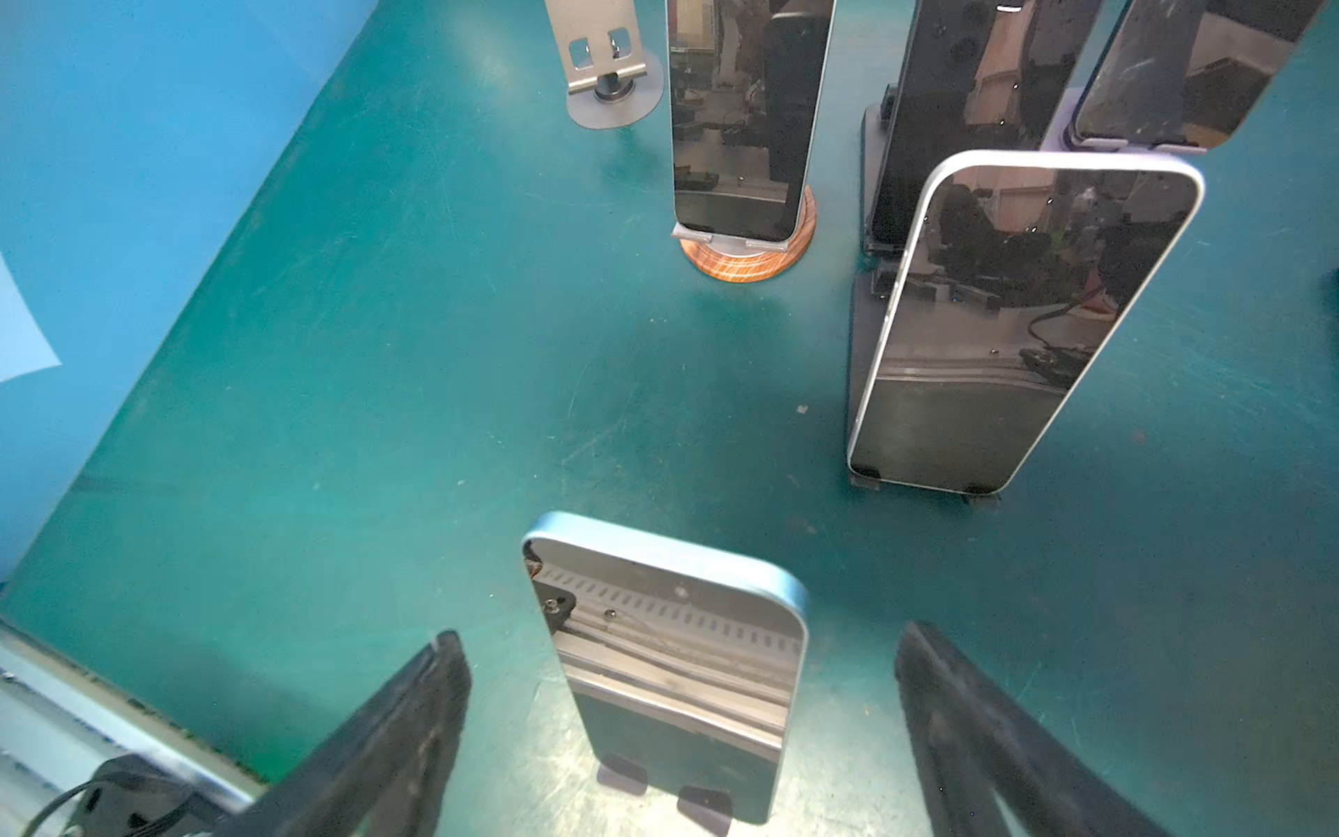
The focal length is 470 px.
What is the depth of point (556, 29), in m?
0.322
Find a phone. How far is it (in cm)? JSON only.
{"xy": [1043, 236], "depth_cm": 14.6}
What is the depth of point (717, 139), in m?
0.232
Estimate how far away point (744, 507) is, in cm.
26.0
